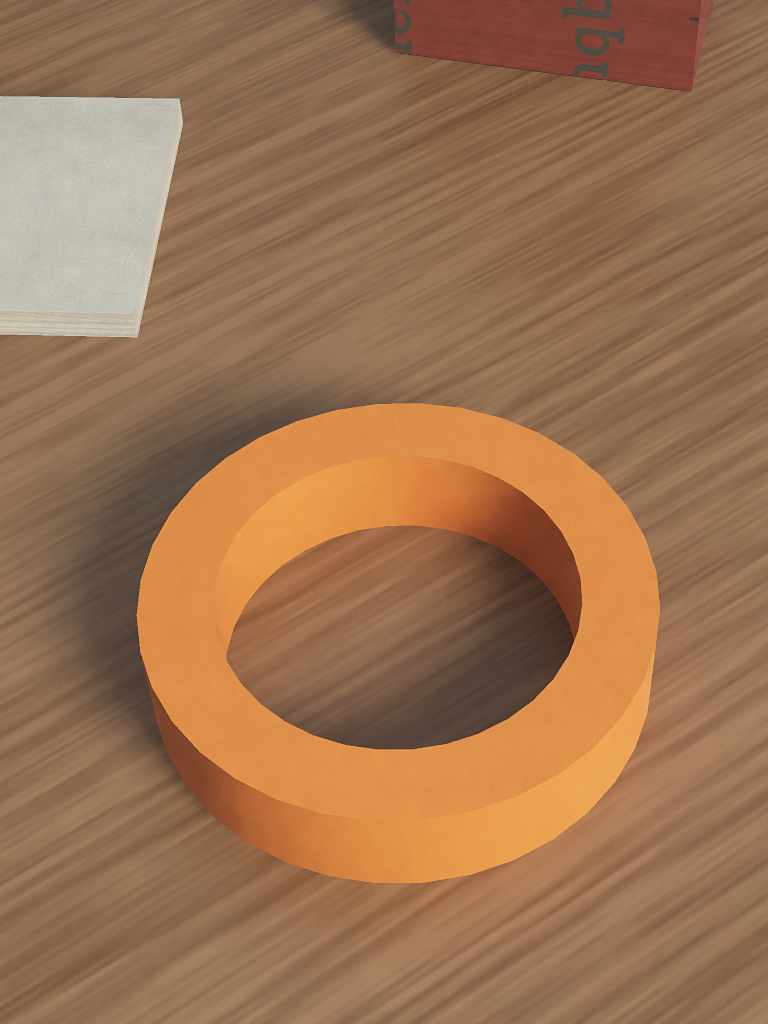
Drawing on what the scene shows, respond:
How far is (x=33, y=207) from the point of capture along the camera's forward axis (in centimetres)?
49.6

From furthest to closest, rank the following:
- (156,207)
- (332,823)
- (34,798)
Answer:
(156,207), (34,798), (332,823)

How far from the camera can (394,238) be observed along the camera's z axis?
0.496 meters

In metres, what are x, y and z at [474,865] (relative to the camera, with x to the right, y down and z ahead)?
(0.018, 0.070, 0.373)

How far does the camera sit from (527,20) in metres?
0.525

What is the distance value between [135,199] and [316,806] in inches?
7.93

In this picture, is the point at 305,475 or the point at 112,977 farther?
the point at 305,475

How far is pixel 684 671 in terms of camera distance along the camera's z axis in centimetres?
40.5

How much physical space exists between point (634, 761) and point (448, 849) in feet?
0.158

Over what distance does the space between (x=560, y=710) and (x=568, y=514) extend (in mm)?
50

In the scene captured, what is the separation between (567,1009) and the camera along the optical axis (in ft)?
1.171

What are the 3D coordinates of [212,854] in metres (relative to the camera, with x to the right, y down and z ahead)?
(-0.034, 0.069, 0.381)

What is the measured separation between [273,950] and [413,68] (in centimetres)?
27.6

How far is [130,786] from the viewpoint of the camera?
0.392 meters

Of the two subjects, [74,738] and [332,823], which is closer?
[332,823]

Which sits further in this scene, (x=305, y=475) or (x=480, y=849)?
(x=305, y=475)

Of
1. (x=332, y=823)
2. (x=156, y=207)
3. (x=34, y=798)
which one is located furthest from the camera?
(x=156, y=207)

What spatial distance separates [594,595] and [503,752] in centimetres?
4.2

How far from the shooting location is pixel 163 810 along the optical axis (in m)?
0.388

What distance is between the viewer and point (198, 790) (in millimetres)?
385

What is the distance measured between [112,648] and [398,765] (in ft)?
0.269

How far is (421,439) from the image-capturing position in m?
0.418

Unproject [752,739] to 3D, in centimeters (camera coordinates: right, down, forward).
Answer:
(7.6, 4.7, 39.4)
